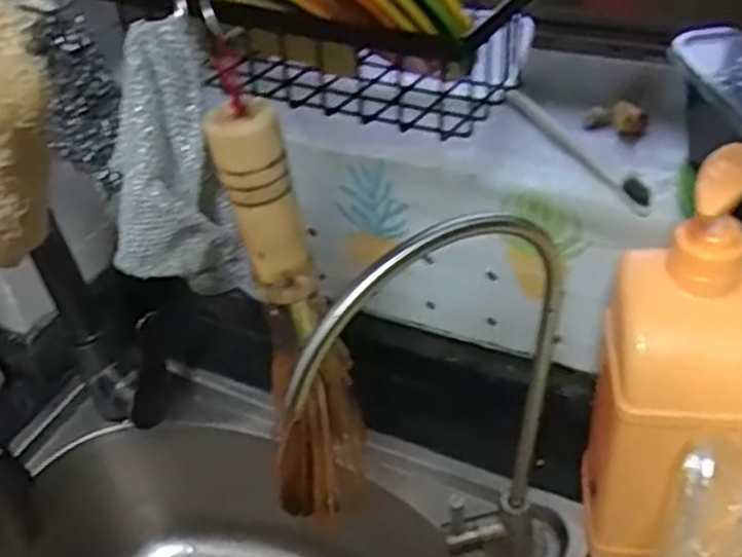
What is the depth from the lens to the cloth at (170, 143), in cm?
32.8
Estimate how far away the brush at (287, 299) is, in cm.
38.0
